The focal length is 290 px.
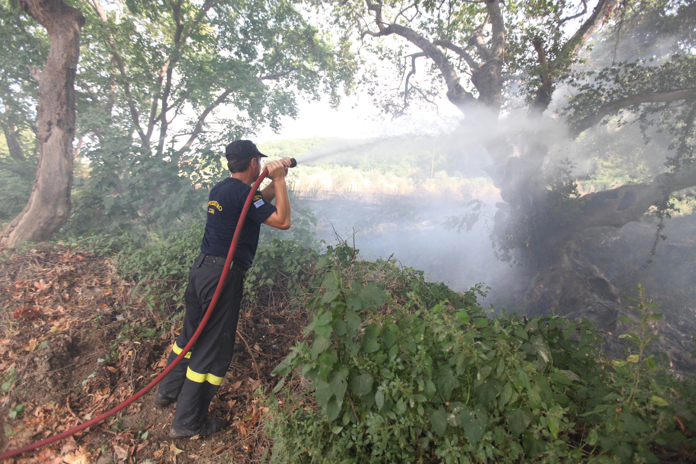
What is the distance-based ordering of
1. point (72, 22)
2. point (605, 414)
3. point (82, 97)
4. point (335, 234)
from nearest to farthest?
point (605, 414), point (335, 234), point (72, 22), point (82, 97)

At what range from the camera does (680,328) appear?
23.3ft

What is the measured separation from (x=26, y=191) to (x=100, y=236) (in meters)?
5.97

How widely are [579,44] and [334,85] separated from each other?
8159mm

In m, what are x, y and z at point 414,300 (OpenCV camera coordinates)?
(0.49, 0.50, 2.13)

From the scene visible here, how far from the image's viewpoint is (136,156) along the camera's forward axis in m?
6.86

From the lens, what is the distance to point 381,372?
1777 mm

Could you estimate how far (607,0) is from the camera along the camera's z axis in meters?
6.76

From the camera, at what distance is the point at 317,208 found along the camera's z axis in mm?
11773

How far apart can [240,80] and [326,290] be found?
9280 mm

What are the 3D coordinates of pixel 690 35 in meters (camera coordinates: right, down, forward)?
(8.33, -4.78, 7.04)

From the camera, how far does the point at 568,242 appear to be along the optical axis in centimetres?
856

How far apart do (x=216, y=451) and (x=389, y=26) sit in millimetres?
12247

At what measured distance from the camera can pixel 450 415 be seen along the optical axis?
1.64m

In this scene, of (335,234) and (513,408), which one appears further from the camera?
(335,234)

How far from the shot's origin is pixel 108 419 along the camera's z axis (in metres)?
2.58

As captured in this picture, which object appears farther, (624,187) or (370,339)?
(624,187)

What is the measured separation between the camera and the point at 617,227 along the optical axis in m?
8.02

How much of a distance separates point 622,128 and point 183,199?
15960 millimetres

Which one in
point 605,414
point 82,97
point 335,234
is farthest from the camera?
point 82,97

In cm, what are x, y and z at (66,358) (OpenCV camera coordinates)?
(-299, 134, 307)

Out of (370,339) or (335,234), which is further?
(335,234)

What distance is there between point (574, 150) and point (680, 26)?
692cm
